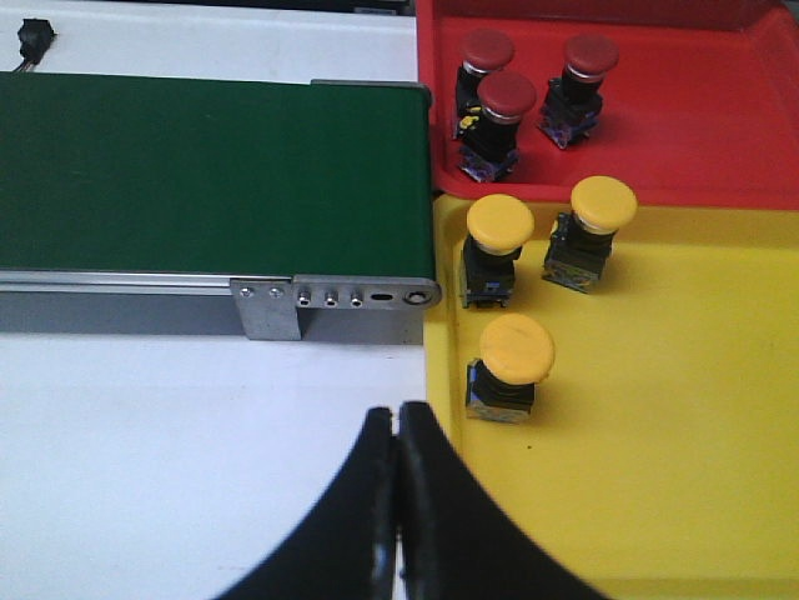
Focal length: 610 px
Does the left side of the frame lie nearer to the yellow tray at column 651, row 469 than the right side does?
no
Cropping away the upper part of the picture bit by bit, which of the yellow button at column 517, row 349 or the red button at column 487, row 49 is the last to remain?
the yellow button
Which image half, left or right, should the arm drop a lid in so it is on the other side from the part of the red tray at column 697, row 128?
left
